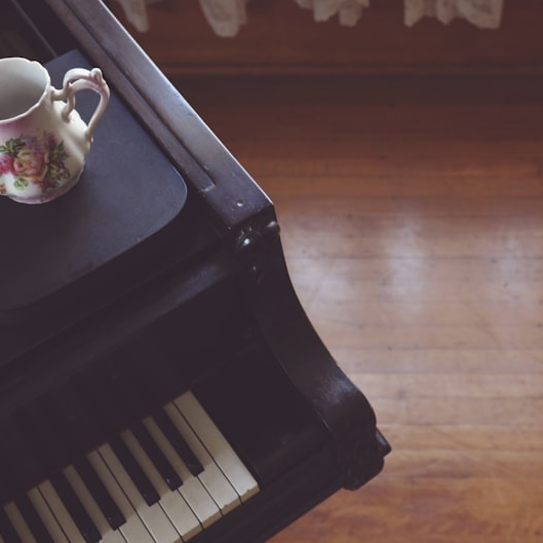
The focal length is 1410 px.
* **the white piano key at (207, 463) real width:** 0.02 m
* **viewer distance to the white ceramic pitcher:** 1.48 m
